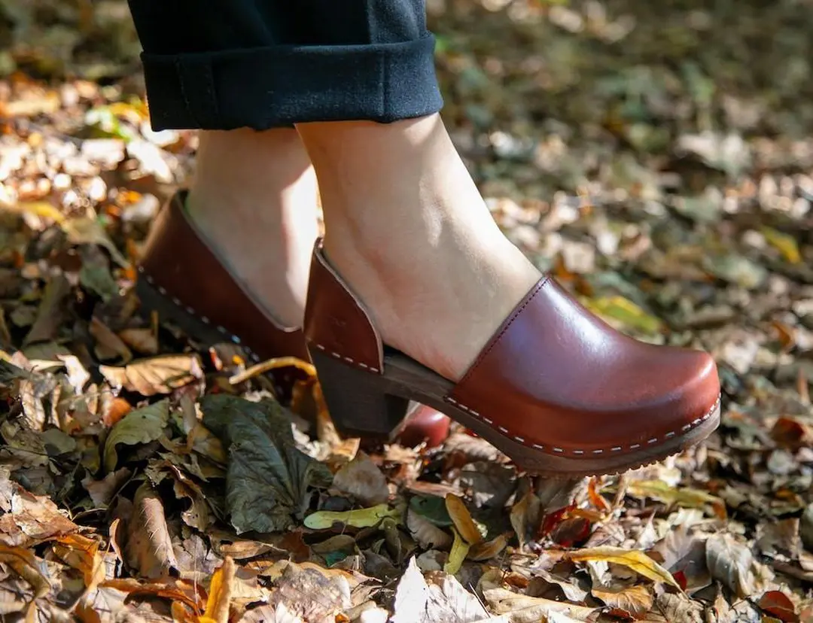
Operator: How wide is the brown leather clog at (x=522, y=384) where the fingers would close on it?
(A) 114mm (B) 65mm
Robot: (A)
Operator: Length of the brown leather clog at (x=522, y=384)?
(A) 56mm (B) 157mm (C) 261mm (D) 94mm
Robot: (C)
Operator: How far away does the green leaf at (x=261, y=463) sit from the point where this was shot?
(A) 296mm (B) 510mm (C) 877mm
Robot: (C)
